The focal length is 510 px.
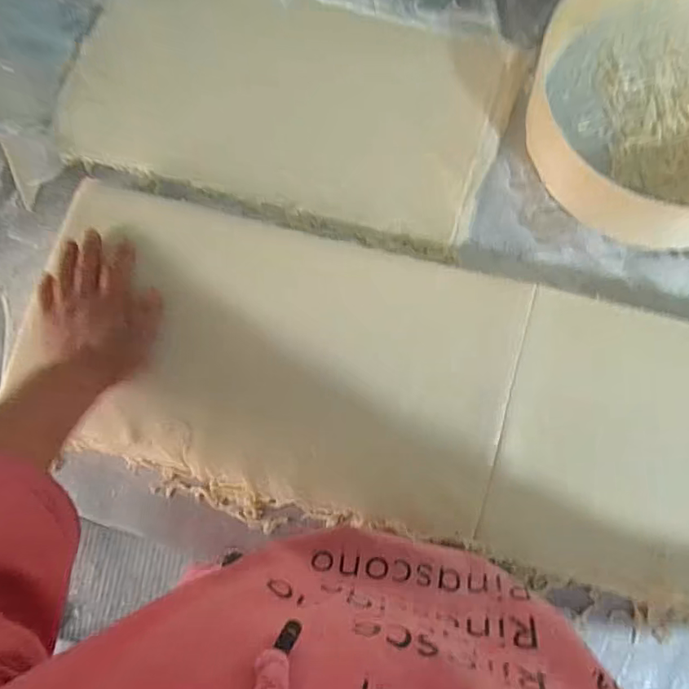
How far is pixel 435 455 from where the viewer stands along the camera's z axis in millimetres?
457

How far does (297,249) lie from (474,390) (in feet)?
0.744

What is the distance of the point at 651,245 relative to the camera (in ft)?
1.718

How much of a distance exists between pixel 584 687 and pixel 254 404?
1.112 feet

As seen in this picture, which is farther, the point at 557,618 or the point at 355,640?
the point at 557,618

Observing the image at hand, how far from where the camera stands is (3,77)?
24.39 inches

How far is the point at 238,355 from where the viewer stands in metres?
0.491

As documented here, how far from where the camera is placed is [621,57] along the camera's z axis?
559mm

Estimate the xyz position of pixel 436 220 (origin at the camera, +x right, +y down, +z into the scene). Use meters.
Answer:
(0.100, -0.130, 0.555)

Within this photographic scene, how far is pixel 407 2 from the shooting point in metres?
0.629

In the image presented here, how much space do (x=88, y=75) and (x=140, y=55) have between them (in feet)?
0.207

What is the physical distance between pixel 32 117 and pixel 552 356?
61.6 cm

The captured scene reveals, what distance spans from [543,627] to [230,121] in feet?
1.942

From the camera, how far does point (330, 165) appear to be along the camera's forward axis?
594 mm

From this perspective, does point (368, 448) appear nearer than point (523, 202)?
Yes

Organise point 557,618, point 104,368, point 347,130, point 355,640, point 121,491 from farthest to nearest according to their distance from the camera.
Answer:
1. point 347,130
2. point 121,491
3. point 104,368
4. point 557,618
5. point 355,640

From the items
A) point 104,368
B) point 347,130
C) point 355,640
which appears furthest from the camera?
point 347,130

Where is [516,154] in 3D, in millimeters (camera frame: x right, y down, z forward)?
(191, -206, 571)

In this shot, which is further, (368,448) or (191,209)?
(191,209)

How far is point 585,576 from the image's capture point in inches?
16.87

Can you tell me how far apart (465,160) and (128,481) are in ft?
1.596

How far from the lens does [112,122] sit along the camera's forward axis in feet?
2.046

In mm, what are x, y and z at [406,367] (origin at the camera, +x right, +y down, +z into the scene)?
(60, 23, 480)
